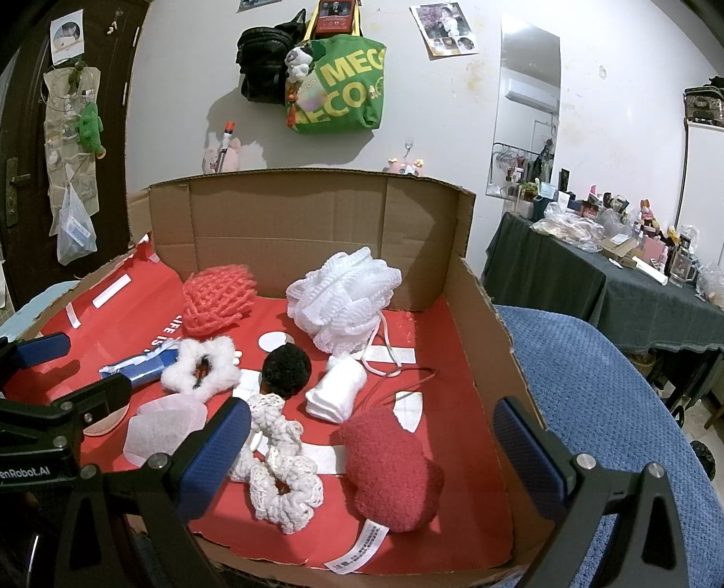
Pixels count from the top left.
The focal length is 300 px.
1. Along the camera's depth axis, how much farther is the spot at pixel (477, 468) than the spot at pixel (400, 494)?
approx. 0.020 m
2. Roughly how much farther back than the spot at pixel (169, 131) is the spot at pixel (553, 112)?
approx. 1.940 m
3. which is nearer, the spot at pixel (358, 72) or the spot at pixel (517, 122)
the spot at pixel (358, 72)
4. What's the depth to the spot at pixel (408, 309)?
approx. 0.305 m
